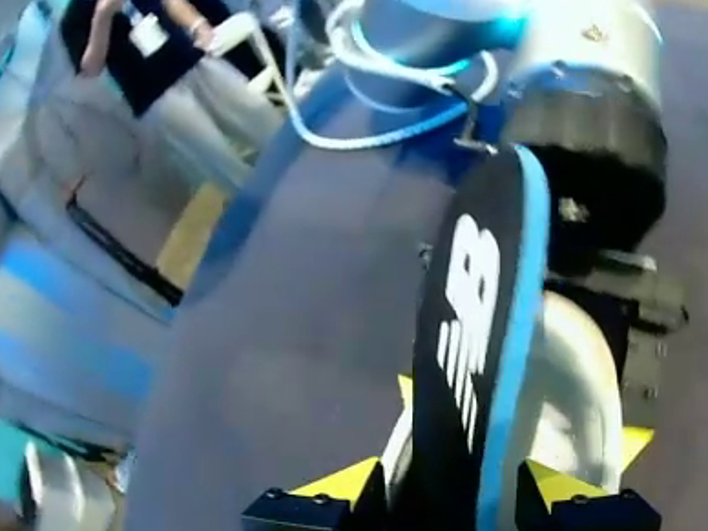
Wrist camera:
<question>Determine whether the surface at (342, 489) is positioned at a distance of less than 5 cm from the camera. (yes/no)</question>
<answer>No</answer>
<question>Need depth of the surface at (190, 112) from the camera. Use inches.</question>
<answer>~51.1 in</answer>
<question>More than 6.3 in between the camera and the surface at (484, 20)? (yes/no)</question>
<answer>Yes</answer>
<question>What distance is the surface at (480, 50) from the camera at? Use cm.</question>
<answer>~24.1 cm</answer>
